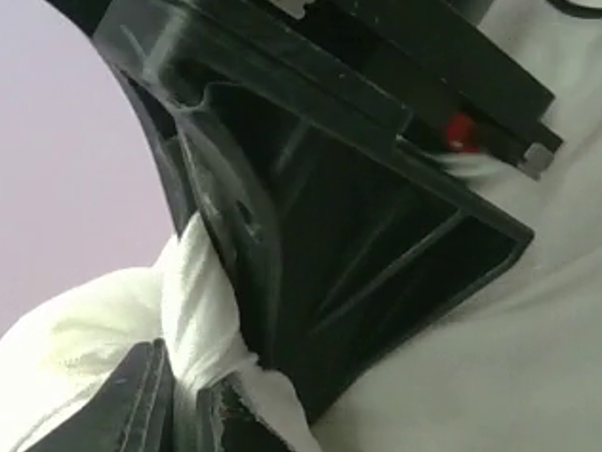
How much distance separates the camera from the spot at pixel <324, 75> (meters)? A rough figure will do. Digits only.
0.11

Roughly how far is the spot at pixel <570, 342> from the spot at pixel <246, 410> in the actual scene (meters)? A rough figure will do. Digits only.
0.12

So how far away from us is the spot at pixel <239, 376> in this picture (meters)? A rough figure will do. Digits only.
0.12

